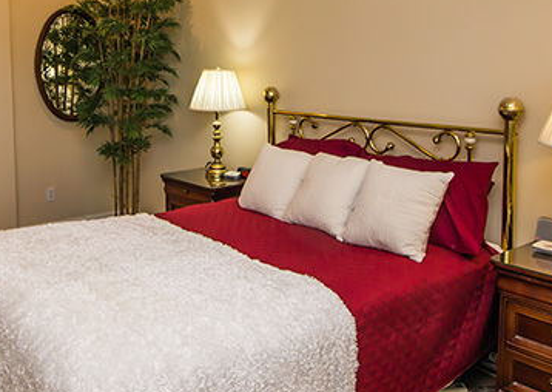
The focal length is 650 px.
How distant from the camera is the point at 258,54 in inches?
171

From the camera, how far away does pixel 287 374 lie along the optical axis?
200 cm

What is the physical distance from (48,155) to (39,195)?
34 cm

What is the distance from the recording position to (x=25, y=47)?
5134 mm

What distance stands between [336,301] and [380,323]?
194 millimetres

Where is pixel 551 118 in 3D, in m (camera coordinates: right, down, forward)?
(1.07, -0.30, 2.51)

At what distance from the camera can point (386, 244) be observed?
2753 millimetres

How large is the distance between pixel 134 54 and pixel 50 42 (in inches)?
31.1

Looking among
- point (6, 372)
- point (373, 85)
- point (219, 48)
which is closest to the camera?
point (6, 372)

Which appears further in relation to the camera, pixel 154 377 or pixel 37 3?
pixel 37 3

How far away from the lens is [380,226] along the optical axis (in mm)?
2786

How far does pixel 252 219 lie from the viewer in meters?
3.33

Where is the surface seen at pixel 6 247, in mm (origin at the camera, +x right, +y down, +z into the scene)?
(-1142, 217, 2807)

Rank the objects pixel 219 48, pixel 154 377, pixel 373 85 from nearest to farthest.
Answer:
pixel 154 377 < pixel 373 85 < pixel 219 48

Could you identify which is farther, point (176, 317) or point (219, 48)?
point (219, 48)

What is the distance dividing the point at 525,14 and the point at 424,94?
64 cm

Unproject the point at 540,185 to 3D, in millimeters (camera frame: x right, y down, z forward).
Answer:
(1179, -46, 2881)

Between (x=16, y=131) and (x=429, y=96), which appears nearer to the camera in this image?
(x=429, y=96)

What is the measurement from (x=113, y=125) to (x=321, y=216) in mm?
2705

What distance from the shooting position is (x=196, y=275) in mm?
2435

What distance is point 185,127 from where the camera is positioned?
16.9ft

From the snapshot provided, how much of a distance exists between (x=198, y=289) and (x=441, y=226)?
116cm

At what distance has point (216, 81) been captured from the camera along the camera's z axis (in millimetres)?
4299
